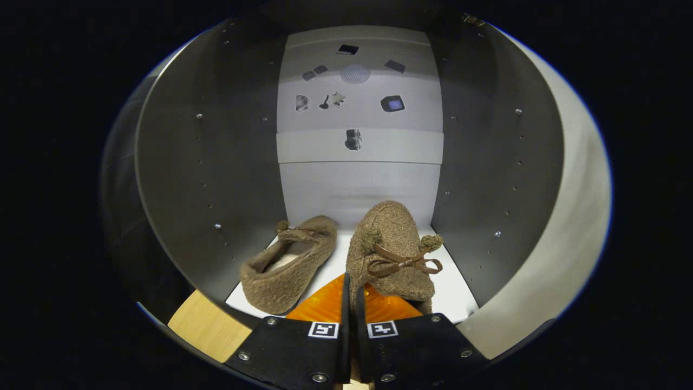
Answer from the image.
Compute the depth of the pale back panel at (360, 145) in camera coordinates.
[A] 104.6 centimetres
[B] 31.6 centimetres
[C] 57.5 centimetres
B
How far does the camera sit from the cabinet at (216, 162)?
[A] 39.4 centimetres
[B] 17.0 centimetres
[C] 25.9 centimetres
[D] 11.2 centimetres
B
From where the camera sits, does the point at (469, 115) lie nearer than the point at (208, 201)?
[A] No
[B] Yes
A
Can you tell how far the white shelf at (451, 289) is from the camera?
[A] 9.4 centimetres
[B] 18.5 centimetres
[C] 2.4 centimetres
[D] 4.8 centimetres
B
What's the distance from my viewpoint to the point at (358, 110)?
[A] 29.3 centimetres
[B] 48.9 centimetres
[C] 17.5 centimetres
A
